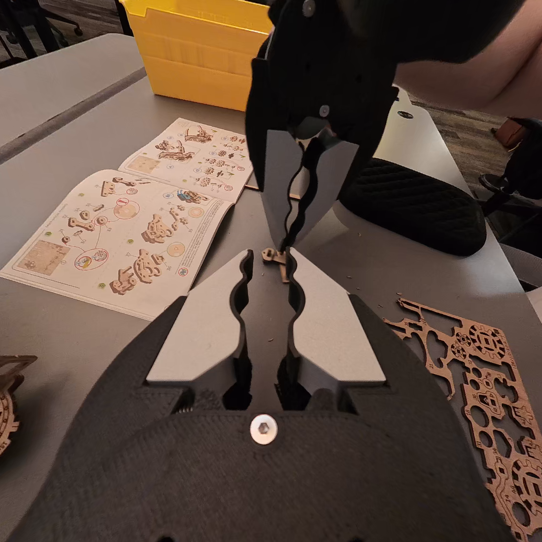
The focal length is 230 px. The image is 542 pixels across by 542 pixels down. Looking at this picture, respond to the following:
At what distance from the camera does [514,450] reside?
15.4 centimetres

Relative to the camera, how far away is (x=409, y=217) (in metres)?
0.260

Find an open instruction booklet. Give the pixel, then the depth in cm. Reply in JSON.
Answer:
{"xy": [117, 228], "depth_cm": 20.3}

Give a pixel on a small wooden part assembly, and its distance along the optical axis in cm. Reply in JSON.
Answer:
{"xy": [272, 258], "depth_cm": 21.7}

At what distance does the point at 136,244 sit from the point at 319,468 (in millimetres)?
209

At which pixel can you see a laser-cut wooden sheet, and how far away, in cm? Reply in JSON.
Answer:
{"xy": [483, 381], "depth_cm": 17.8}

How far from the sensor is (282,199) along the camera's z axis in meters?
0.172

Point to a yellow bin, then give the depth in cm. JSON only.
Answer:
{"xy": [199, 58], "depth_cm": 33.2}

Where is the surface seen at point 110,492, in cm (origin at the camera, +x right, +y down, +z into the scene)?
(-3.0, 4.1, 4.2)

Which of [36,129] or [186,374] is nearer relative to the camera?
[186,374]

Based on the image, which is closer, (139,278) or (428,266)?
(139,278)

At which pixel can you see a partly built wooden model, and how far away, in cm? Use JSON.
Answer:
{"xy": [8, 396], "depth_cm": 12.1}

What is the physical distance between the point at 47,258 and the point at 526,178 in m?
0.949

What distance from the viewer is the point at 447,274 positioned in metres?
0.244

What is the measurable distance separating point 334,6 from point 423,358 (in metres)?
0.231

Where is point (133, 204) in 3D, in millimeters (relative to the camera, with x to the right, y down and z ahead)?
(-131, -63, 216)

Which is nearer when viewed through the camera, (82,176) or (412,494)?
(412,494)

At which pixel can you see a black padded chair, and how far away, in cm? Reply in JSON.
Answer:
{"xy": [410, 205], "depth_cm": 27.3}

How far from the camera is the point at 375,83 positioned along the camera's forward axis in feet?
0.428

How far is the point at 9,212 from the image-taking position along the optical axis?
0.208m

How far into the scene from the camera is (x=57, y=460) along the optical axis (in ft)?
0.162

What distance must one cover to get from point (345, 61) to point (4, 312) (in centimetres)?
27.1

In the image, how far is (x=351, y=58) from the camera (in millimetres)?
121
